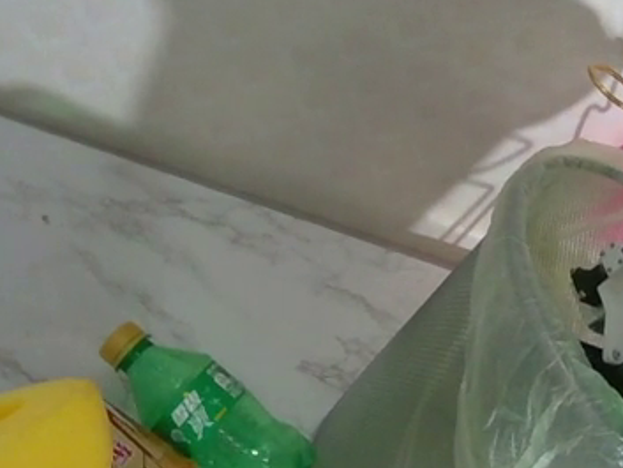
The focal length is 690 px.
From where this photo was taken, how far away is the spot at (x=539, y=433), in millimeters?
Depth: 289 mm.
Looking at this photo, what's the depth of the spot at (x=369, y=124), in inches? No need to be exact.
About 25 in from the camera.
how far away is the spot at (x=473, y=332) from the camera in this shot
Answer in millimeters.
It's 339 mm away.
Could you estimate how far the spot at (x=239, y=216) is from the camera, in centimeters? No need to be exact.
I'd say 66 cm.
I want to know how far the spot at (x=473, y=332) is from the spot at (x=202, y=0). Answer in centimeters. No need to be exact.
About 35 cm.
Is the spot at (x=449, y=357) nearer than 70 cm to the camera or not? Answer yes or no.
Yes
